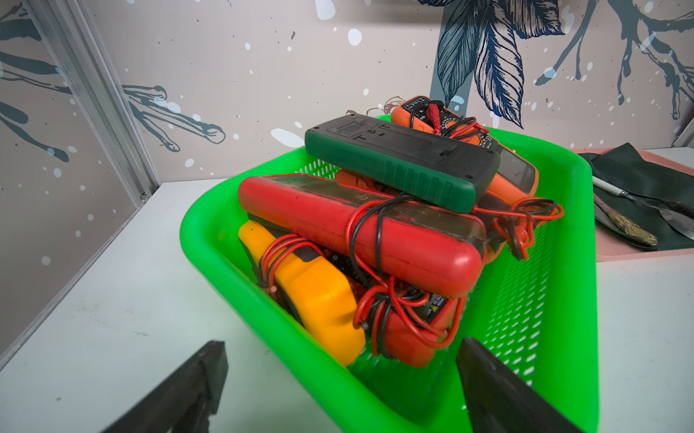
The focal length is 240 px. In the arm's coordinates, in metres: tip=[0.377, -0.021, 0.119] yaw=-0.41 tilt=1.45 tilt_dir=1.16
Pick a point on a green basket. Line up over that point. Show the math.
Green basket: at (531, 313)
Spot straight below the gripper: (343, 369)
Offset right in the picture ≈ 0.115 m
Offset up in the picture ≈ 0.040 m
Picture right, in the arm's axes = (cos(yaw), sin(yaw)) = (cos(-0.41), sin(-0.41)) = (0.917, -0.399)
Picture up, in the arm's axes = (-sin(yaw), cos(yaw)) = (0.399, 0.917)
Move = offset right * picture right + offset up * picture up = 0.115 * (0.917, -0.399) + 0.040 * (0.399, 0.917) = (0.121, -0.009) m
New position = tip + move = (0.377, -0.021) + (0.121, -0.009) = (0.498, -0.030) m
Length of the move = sqrt(0.121^2 + (-0.009)^2) = 0.121 m
Lined up before the move (within 0.02 m)? 0.121 >= 0.02, so no
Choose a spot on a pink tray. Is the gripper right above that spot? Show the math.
Pink tray: at (613, 250)
Spot straight below the gripper: (343, 369)
Offset right in the picture ≈ 0.325 m
Offset up in the picture ≈ 0.168 m
Picture right, in the arm's axes = (cos(yaw), sin(yaw)) = (cos(-0.41), sin(-0.41)) = (0.917, -0.399)
Picture up, in the arm's axes = (-sin(yaw), cos(yaw)) = (0.399, 0.917)
Move = offset right * picture right + offset up * picture up = 0.325 * (0.917, -0.399) + 0.168 * (0.399, 0.917) = (0.365, 0.024) m
New position = tip + move = (0.377, -0.021) + (0.365, 0.024) = (0.742, 0.003) m
Length of the move = sqrt(0.365^2 + 0.024^2) = 0.366 m
Lined up (within 0.02 m)? 0.366 >= 0.02, so no
